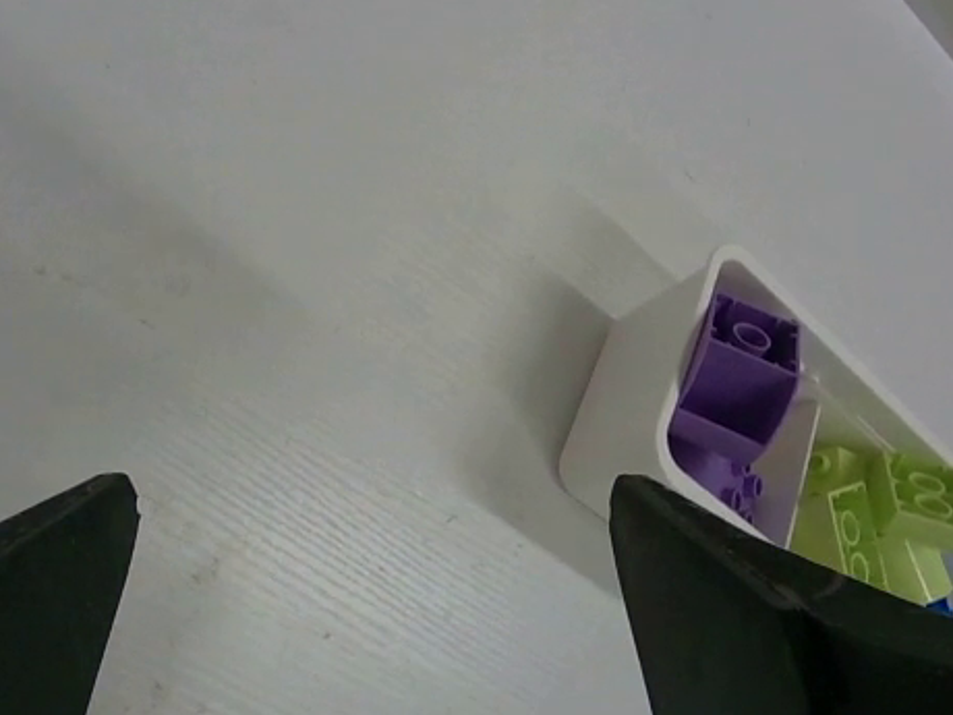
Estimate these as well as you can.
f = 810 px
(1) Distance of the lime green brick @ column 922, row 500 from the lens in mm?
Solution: 304
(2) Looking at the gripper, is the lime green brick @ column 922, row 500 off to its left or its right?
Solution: right
